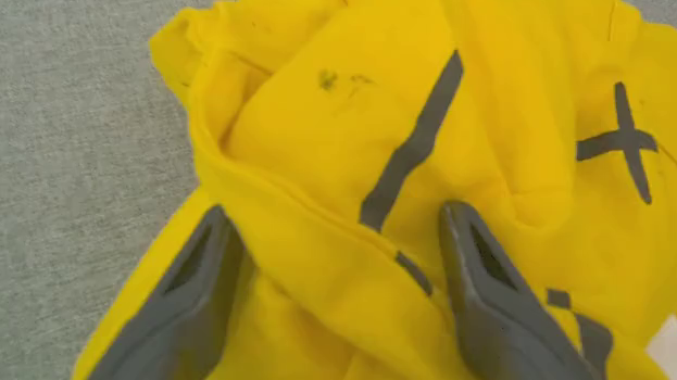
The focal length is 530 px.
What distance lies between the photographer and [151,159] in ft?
0.539

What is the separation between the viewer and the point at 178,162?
16.5 centimetres

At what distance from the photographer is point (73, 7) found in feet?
0.602

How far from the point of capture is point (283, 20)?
0.516ft

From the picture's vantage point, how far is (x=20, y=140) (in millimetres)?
158

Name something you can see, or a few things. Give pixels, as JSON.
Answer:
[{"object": "garment", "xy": [538, 89]}]

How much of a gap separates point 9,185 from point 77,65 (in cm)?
4.5

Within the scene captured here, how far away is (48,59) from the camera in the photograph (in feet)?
0.565

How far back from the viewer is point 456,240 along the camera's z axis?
99mm

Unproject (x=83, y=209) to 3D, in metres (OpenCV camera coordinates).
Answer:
(-0.072, 0.005, 0.153)

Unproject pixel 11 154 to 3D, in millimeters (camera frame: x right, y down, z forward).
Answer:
(-95, -10, 156)

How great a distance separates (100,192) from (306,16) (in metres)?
0.079

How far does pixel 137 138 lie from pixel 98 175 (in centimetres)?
1.6

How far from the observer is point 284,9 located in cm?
16.0
